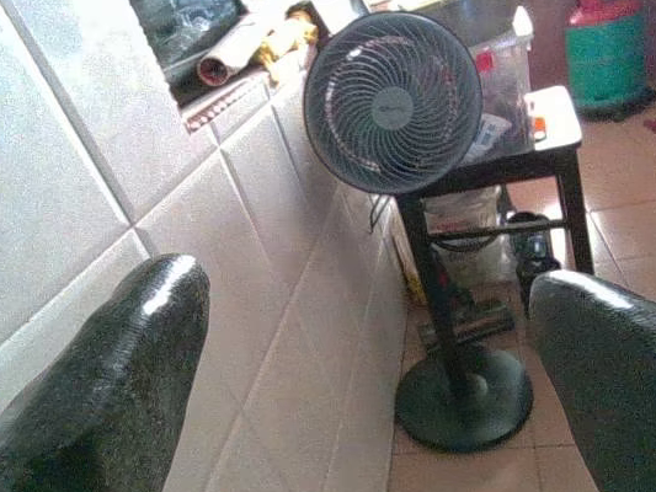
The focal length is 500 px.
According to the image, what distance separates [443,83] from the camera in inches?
26.67

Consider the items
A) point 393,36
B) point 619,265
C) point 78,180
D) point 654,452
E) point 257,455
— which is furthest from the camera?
point 619,265

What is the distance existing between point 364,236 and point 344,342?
0.27 meters

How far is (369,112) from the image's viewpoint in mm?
695

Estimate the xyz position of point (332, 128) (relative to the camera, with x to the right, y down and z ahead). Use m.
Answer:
(0.007, -0.166, 0.719)

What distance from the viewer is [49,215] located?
0.37 m

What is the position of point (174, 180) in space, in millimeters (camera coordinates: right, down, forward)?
(-153, -65, 509)

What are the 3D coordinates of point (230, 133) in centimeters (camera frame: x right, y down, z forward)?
(-12.0, -13.9, 63.3)

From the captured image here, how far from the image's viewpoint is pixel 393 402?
3.407 ft

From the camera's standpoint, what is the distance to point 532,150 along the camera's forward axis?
39.26 inches

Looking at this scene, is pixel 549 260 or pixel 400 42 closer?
pixel 400 42

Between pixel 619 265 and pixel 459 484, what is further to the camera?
pixel 619 265

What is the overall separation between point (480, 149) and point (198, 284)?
1008 mm

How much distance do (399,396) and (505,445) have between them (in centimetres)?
23.2

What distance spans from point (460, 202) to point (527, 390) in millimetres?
447

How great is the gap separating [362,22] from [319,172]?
0.27m

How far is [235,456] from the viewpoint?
0.52m

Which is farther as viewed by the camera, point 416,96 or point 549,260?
point 549,260

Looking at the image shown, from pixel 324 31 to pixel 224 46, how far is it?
0.34 m

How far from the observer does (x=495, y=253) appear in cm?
125.8

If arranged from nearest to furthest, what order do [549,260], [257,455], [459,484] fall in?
1. [257,455]
2. [459,484]
3. [549,260]

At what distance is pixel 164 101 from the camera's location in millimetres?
518

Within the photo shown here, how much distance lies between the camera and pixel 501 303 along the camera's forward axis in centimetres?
119.2
